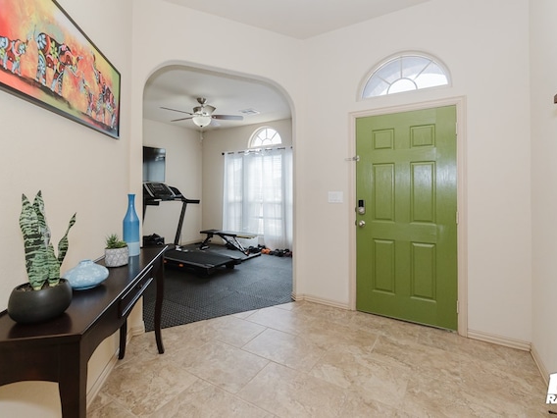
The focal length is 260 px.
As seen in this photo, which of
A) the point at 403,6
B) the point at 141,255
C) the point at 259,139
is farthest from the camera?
the point at 259,139

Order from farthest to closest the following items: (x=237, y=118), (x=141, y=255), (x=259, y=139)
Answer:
(x=259, y=139), (x=237, y=118), (x=141, y=255)

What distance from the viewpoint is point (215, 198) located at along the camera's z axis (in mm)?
6902

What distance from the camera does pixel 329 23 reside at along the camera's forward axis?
2.76 metres

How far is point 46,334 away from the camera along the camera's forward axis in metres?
0.84

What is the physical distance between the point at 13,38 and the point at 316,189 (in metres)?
2.52

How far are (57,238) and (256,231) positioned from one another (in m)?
4.94

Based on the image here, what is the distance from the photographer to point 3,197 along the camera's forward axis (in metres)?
1.02

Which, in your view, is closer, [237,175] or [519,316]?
[519,316]

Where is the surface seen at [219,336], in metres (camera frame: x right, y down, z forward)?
(-0.52, 1.13, 2.36)

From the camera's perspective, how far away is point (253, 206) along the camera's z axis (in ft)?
20.6

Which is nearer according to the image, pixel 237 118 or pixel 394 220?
pixel 394 220

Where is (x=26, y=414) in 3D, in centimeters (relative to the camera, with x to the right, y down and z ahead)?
(-104, 85, 113)

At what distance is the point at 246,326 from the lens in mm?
2540

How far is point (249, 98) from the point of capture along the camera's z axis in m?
4.66

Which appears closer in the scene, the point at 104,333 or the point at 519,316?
the point at 104,333

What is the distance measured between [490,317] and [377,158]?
1.73 metres

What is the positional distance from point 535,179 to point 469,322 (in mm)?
1308

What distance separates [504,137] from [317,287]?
229 cm

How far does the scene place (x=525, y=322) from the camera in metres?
2.06

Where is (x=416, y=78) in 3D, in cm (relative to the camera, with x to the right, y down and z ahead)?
(136, -128, 252)

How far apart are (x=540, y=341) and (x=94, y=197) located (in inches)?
128

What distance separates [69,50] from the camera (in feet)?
4.51
